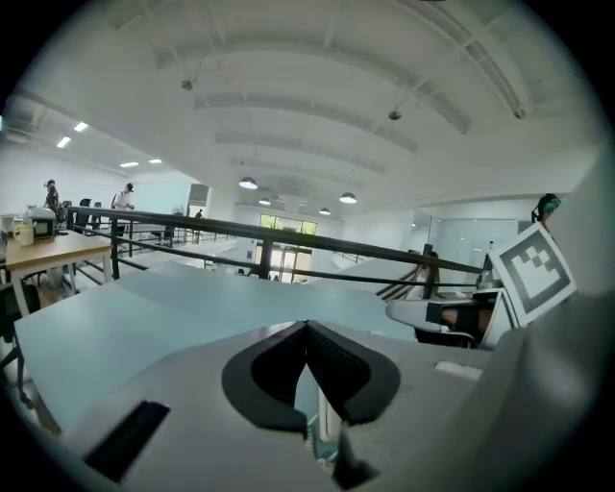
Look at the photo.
Prompt: Tell me the distance from the viewpoint to the railing seen at (x=288, y=236).
Response: It's 0.83 meters away.

Prompt: What's the camera depth reading for the surface at (x=418, y=137)?
Response: 2.45 meters from the camera.

Prompt: Can you tell me which is farther away, the surface at (x=380, y=138) or the surface at (x=367, y=327)?
Response: That's the surface at (x=380, y=138).

Prompt: how far away is the surface at (x=384, y=275) from the camera in this shot
Response: Depth: 2.63 meters.

Prompt: Am I right that the surface at (x=364, y=150) is closer to the camera than the surface at (x=403, y=303), or not? True or false?
Response: false

Prompt: What distance is the surface at (x=315, y=141) from the camera at?
Response: The surface at (x=315, y=141) sits about 3.57 meters away.

Prompt: Estimate how far the surface at (x=315, y=141) lies from the railing seen at (x=288, y=236) in the physical scene.
Response: roughly 4.00 meters

